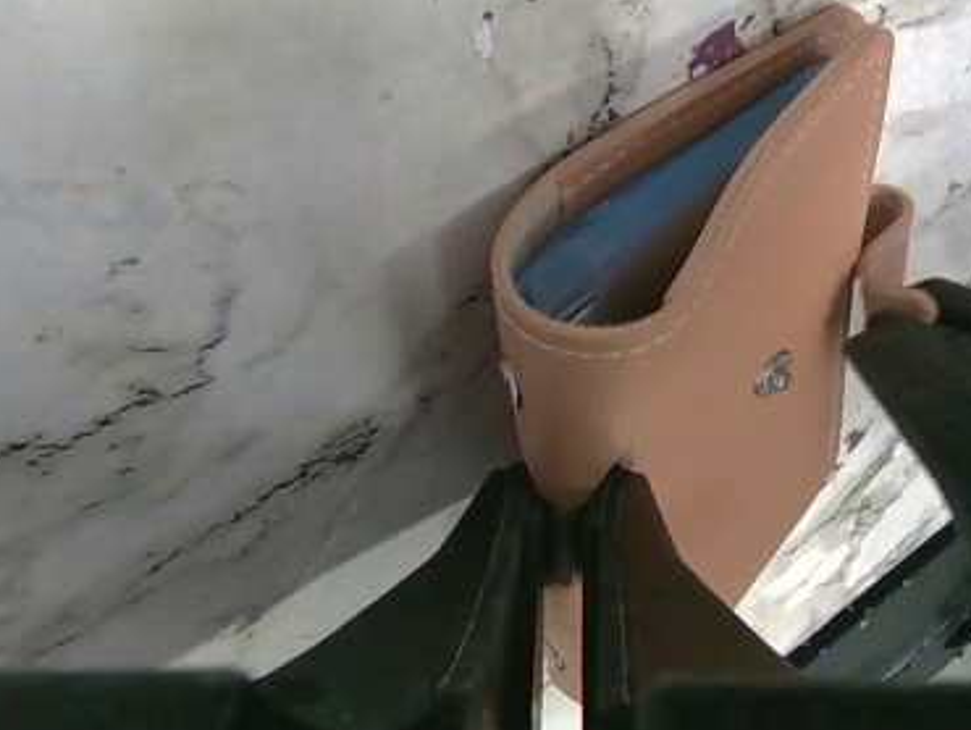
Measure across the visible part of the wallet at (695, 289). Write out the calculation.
Physical size ≈ 7.5 cm
Endpoints: (595, 486), (838, 9)
Apparent size = sqrt((838 - 595)^2 + (486 - 9)^2) = 535 px
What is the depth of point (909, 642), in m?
0.41
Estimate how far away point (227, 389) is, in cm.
11.2
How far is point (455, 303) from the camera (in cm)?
12.9
